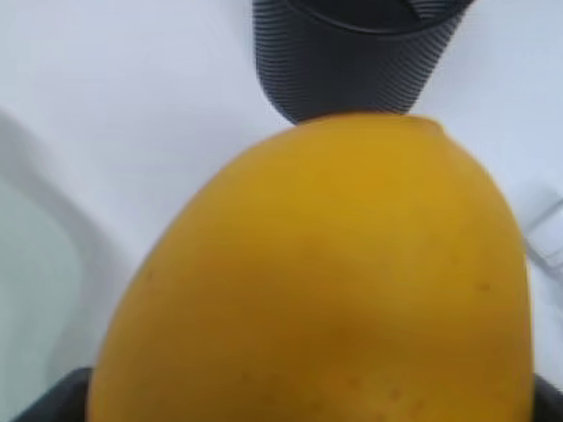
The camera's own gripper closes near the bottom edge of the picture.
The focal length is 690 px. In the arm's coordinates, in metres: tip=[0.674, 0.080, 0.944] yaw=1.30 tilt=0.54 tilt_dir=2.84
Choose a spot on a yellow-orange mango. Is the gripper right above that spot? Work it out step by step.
Yellow-orange mango: at (315, 373)
Spot straight below the gripper: (300, 417)
Gap right in the image ≈ 0.000 m
Gap up in the image ≈ 0.008 m
Image right, in the arm's axes = (cos(yaw), sin(yaw)) = (cos(1.30), sin(1.30)) = (0.267, 0.964)
Image up, in the arm's axes = (-sin(yaw), cos(yaw)) = (-0.964, 0.267)
Move = gap right × image right + gap up × image up = 0.000 × (0.267, 0.964) + 0.008 × (-0.964, 0.267) = (-0.008, 0.002) m
Goal = tip + move = (0.674, 0.080) + (-0.008, 0.002) = (0.666, 0.082) m
Distance to move = √((-0.008)² + 0.002²) = 0.008 m
Lined up (within 0.02 m)? 0.008 < 0.02, so yes
